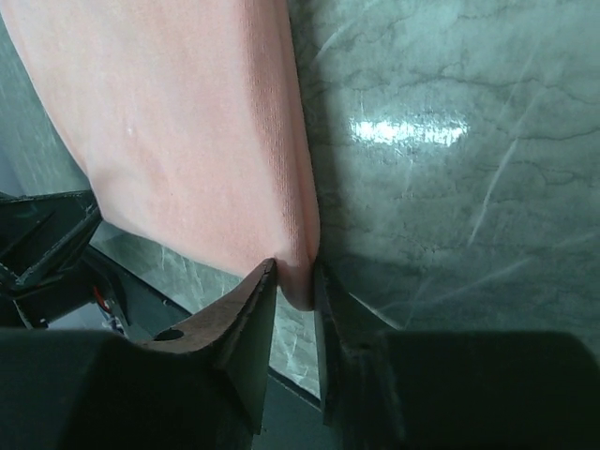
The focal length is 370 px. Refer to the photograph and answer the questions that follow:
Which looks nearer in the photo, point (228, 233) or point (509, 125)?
point (509, 125)

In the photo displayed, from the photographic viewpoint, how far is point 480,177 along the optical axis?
0.09 m

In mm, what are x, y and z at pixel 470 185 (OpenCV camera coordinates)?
(43, -10, 97)

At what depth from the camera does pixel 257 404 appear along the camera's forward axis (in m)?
0.11

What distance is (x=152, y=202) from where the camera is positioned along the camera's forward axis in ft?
0.69

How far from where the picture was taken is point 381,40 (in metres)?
0.10

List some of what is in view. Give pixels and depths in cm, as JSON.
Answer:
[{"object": "pink t-shirt", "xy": [179, 131], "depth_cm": 16.2}]

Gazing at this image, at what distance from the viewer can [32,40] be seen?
0.734 feet

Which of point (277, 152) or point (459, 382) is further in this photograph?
point (277, 152)

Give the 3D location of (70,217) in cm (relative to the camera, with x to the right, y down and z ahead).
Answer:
(-17.5, -0.4, 27.0)

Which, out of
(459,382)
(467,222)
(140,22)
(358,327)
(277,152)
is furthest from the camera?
(140,22)

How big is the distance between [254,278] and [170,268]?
18.1cm

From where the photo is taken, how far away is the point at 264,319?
12.5 cm

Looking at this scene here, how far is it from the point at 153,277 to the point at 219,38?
0.802ft

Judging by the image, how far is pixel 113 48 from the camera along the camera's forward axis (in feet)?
0.55

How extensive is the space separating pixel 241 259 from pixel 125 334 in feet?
1.23

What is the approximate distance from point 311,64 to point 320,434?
202 mm

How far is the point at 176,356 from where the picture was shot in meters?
0.04
